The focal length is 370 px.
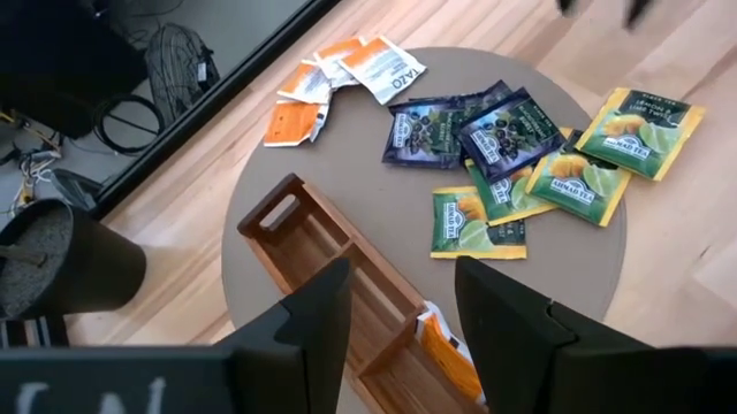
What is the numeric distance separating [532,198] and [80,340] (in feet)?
1.663

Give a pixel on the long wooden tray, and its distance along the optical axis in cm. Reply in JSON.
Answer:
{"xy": [371, 301], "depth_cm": 31.6}

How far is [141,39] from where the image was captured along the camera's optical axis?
7.265 feet

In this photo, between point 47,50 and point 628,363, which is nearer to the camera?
point 628,363

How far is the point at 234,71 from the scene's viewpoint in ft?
1.576

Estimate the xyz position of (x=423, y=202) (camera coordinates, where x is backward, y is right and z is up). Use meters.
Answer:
(-0.342, 0.047, 0.007)

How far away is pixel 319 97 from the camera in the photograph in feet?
1.363

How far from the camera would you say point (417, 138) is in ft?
1.148

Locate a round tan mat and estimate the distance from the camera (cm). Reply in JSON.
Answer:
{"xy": [346, 173], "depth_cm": 38.2}

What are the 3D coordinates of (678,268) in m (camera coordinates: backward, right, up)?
(-0.260, 0.216, -0.041)

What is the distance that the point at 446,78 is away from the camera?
15.15 inches

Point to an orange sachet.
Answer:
(443, 351)

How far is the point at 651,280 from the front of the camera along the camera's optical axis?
0.263 metres

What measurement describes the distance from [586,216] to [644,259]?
0.048 metres

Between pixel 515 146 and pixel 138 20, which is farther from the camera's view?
pixel 138 20

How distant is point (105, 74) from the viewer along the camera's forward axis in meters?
1.941

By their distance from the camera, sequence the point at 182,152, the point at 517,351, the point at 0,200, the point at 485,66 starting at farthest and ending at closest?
the point at 0,200
the point at 182,152
the point at 485,66
the point at 517,351

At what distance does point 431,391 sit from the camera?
0.904 ft

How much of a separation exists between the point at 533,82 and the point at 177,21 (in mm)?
2460

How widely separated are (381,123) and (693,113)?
26.3cm
